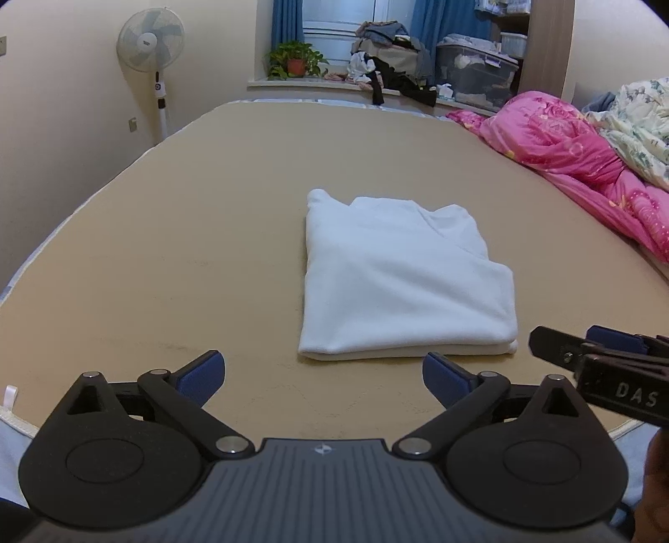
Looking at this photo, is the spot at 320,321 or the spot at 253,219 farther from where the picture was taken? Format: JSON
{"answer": "spot at 253,219"}
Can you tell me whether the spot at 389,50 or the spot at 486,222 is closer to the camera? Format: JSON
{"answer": "spot at 486,222"}
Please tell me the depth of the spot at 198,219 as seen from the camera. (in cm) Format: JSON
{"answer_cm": 46.1}
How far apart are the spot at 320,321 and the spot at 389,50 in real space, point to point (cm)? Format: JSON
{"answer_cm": 224.3}
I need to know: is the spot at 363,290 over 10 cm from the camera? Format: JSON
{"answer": true}
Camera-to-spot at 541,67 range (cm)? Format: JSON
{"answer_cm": 146.4}
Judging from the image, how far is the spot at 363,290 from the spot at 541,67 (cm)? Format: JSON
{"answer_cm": 246.2}
